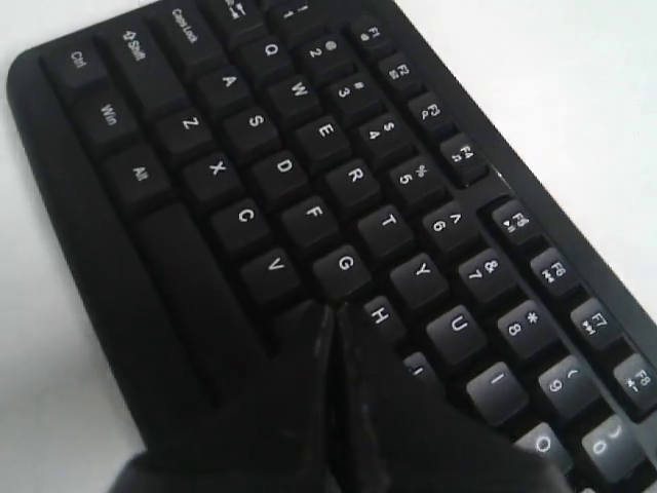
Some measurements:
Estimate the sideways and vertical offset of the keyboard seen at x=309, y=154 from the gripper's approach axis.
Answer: Left: 0.7 cm / up: 3.8 cm
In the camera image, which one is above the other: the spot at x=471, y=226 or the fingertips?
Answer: The spot at x=471, y=226
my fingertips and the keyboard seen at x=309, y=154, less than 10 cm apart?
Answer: Yes
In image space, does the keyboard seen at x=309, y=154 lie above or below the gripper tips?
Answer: Above
